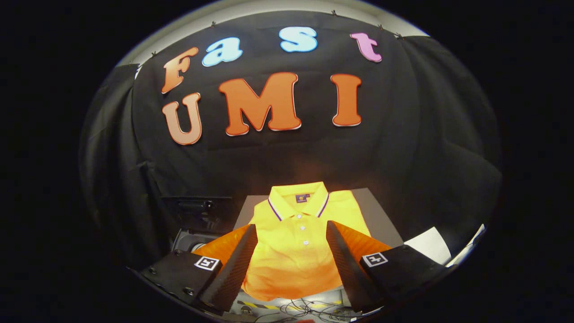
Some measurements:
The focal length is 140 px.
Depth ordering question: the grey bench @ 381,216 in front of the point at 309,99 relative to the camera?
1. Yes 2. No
1
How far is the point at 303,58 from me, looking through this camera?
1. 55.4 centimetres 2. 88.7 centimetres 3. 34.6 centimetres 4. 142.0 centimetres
1
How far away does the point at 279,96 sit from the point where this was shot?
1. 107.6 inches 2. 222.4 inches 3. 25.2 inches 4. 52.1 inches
3
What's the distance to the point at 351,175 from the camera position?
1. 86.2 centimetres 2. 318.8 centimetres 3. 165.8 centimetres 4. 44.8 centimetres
1
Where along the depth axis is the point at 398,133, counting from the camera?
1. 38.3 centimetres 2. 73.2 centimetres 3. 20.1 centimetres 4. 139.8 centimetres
2
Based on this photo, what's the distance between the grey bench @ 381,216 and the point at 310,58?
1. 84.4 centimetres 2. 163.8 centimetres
1
